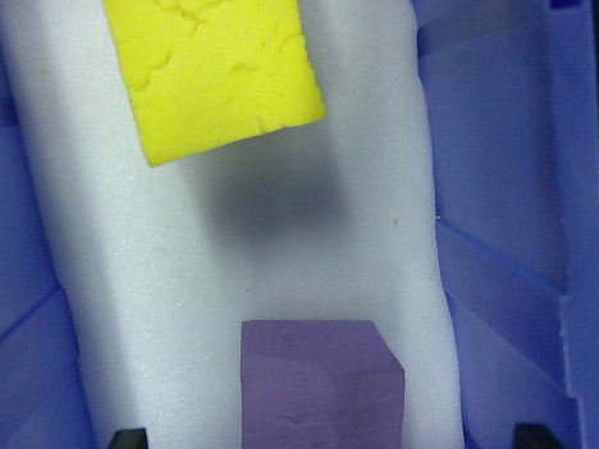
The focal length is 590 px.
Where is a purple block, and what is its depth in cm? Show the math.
Location: (320, 418)
Endpoints: (242, 423), (402, 423)
Apparent size = 402 − 242 = 160 px
Real size ≈ 6.0 cm
Distance = focal length × real size / apparent size = 590 × 6.0 / 160 = 22.1 cm
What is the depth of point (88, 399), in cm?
26.5
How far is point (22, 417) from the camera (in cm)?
20.9
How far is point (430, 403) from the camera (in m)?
0.27
